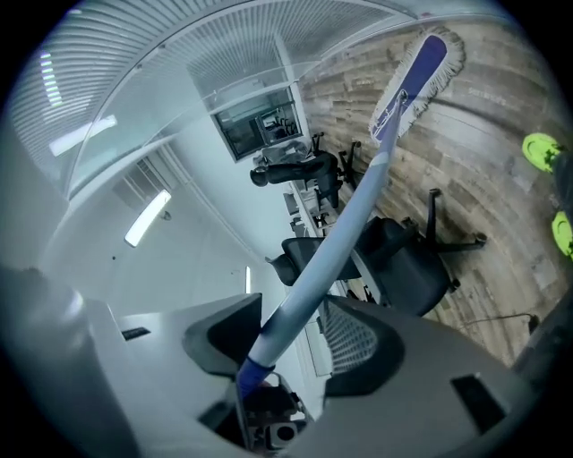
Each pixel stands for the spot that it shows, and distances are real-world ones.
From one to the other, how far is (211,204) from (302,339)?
15.468 feet

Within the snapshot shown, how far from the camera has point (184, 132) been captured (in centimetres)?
210.2

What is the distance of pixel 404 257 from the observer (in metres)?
0.550

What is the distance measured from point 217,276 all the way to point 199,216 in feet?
6.112

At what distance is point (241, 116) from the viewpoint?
2.466 m

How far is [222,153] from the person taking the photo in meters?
2.714

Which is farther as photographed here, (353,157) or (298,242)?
(353,157)

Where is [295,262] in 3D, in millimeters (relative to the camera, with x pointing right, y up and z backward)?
(40, -195, -880)

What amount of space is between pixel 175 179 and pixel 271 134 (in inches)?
101.12

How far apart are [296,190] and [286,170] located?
1338 mm

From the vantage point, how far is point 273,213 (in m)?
4.251

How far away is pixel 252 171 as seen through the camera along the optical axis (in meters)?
1.318

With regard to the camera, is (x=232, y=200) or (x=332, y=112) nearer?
(x=332, y=112)

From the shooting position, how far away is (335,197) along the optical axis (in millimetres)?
1444

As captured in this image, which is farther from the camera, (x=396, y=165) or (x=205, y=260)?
(x=205, y=260)

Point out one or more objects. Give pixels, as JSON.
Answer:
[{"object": "pole", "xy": [348, 210]}]

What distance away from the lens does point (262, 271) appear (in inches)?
221.45

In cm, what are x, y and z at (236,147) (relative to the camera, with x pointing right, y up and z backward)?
(-130.7, 216.1, -293.0)
